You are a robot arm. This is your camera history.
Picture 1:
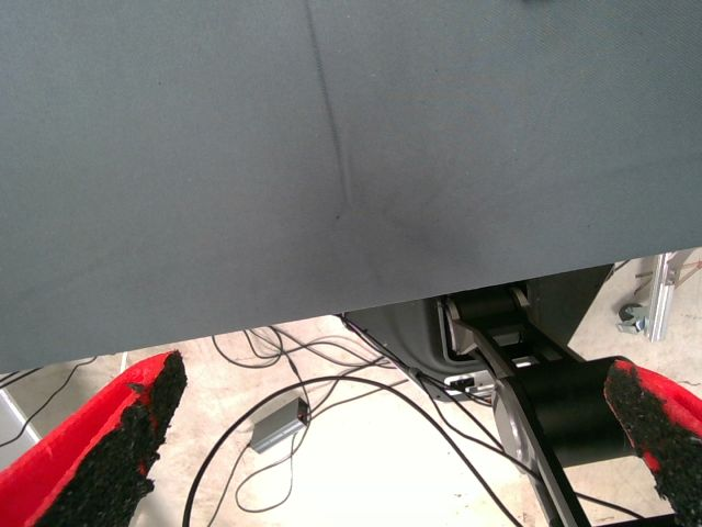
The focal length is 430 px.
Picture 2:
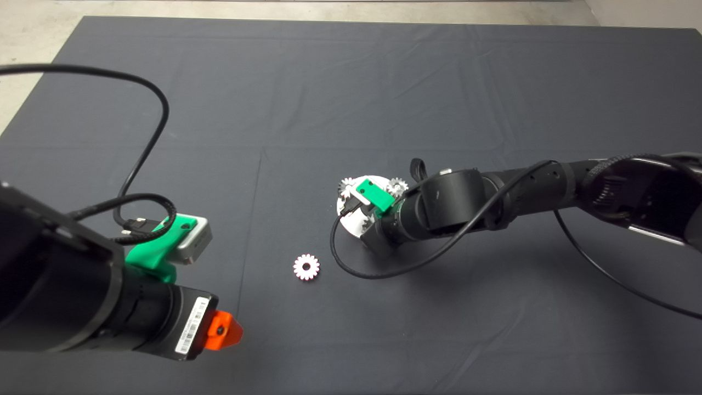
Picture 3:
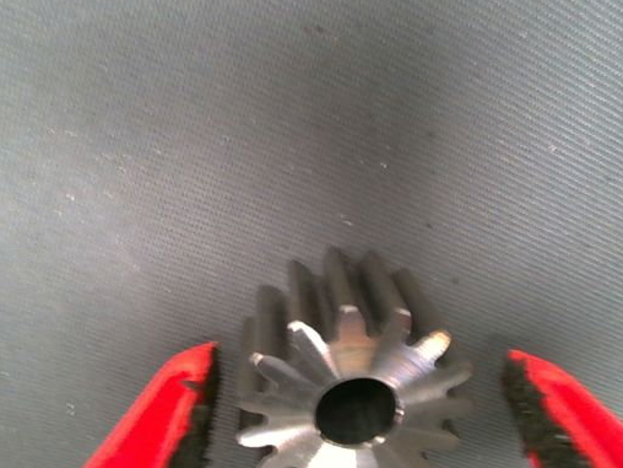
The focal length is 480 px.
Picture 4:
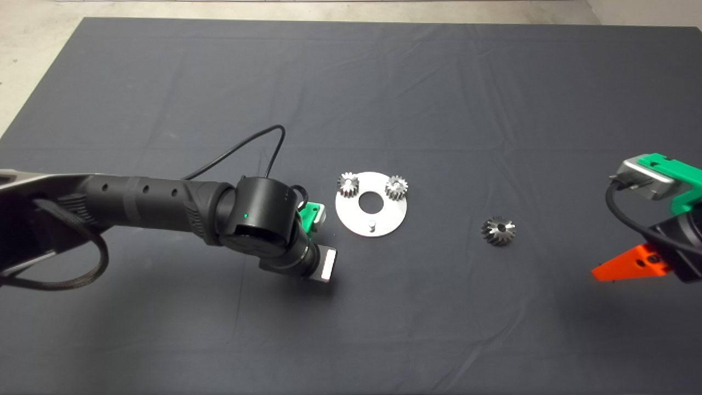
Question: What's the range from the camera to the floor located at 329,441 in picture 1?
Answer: around 1484 mm

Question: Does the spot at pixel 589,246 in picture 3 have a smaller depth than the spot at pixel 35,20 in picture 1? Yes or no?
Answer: yes

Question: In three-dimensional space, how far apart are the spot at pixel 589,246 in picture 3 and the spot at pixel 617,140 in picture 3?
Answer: around 23 mm

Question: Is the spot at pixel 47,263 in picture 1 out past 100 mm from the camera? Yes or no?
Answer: yes

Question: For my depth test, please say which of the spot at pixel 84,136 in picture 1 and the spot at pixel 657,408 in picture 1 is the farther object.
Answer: the spot at pixel 84,136 in picture 1

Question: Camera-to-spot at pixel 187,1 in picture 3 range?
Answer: around 81 mm

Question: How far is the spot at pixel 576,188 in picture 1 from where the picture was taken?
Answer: around 259 mm

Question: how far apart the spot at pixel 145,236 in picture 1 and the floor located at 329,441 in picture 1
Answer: around 1371 mm

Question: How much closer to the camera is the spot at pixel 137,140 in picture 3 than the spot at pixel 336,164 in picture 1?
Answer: 158 mm

